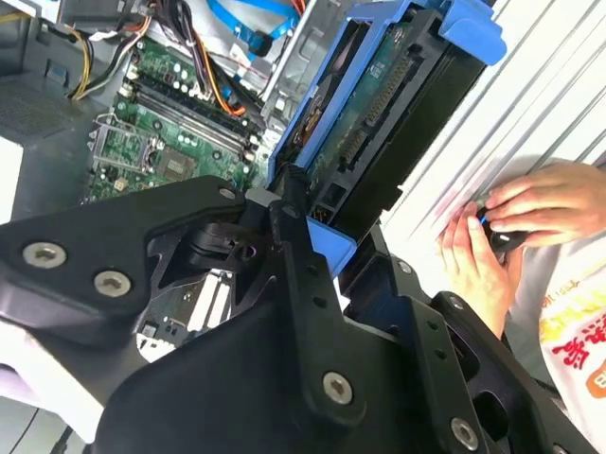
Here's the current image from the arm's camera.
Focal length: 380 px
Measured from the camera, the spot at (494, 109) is 434 mm away.
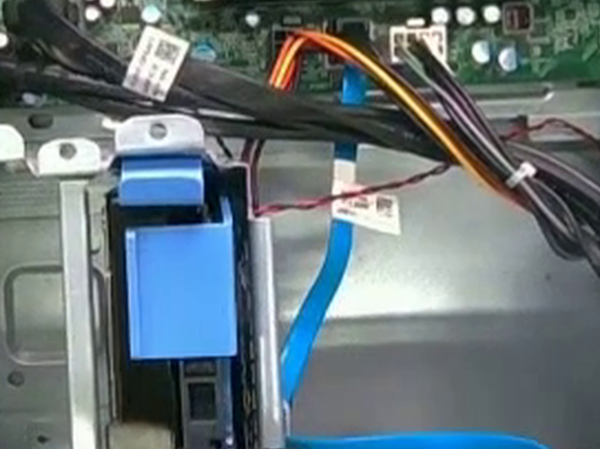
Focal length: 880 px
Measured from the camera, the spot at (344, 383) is 341 mm away.
